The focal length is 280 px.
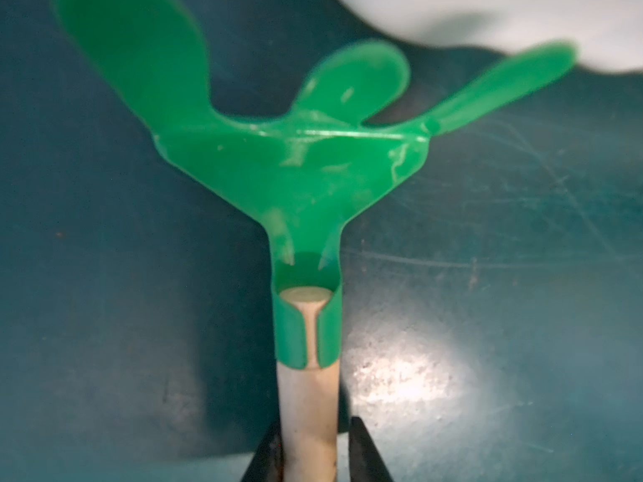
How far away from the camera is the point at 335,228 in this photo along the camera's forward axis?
0.077 metres

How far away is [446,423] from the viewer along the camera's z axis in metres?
0.101

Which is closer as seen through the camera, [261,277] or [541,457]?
[261,277]

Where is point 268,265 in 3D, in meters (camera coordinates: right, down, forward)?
(-0.016, 0.007, 0.083)

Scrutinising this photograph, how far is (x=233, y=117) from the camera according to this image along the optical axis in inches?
2.83

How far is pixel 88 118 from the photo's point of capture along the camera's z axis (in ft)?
0.234

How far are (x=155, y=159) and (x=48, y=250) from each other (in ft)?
0.124

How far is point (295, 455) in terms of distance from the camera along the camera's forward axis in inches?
2.98

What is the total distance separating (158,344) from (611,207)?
0.477 ft

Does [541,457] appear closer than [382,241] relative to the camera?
No

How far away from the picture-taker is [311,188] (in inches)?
2.93

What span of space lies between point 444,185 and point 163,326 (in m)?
0.092

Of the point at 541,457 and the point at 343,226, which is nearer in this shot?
the point at 343,226

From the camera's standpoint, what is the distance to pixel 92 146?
2.85 inches

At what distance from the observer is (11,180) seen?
0.234 feet

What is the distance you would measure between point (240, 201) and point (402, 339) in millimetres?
66

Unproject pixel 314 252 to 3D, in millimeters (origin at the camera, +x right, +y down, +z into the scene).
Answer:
(-2, 3, 77)

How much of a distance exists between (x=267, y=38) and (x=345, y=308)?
73 millimetres

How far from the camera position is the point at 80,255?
0.076 metres

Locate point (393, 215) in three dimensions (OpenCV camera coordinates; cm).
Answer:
(2.1, -0.7, 8.4)

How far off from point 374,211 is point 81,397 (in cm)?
10.3
